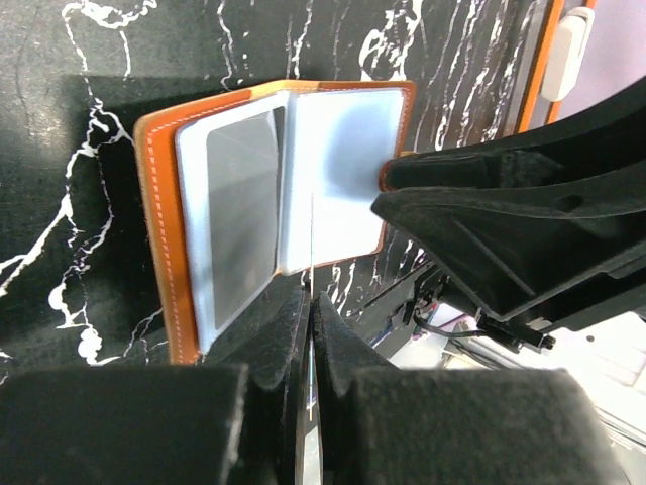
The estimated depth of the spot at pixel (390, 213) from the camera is 19 cm.
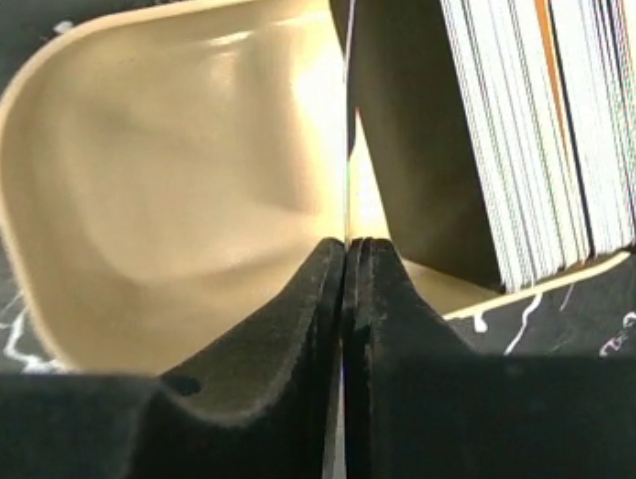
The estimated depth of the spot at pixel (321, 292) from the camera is 11 cm.
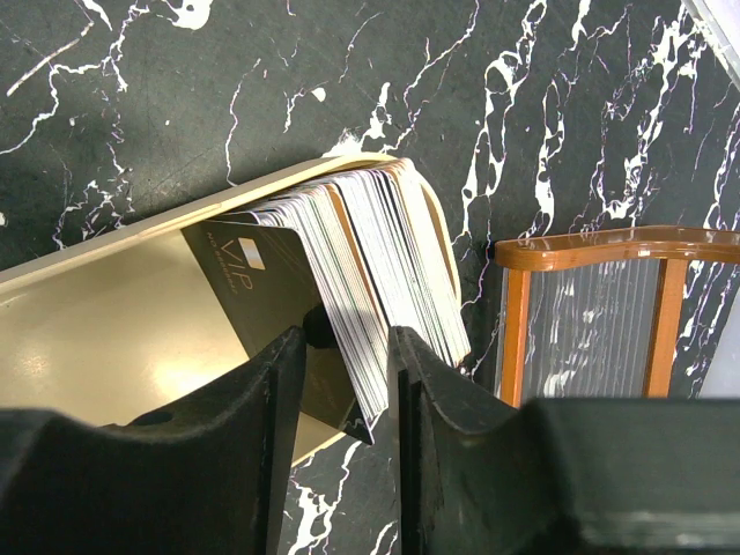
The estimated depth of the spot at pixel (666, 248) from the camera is 26 cm.
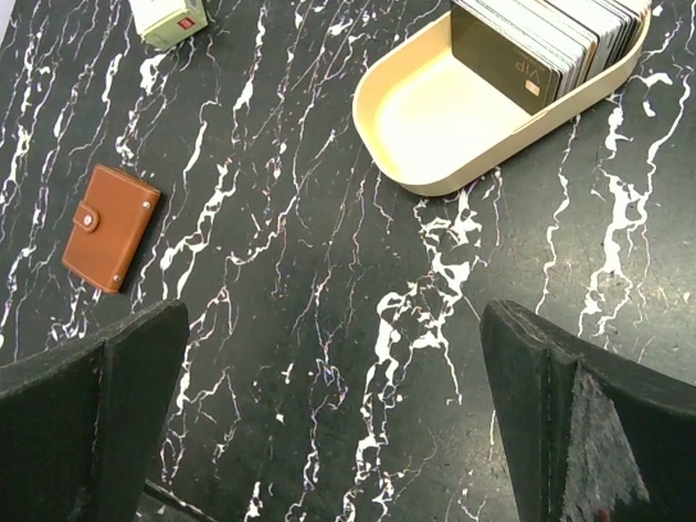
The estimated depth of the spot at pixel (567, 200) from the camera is 33 cm.
